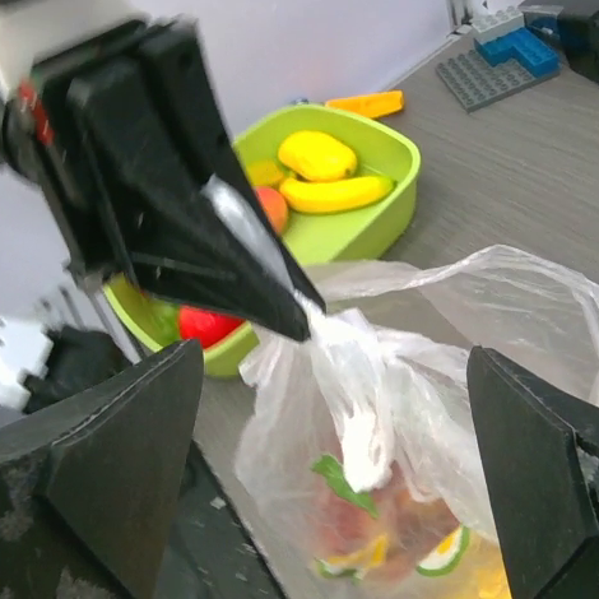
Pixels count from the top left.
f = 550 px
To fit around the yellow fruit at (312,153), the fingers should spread 64 millimeters.
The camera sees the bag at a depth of 232 millimeters.
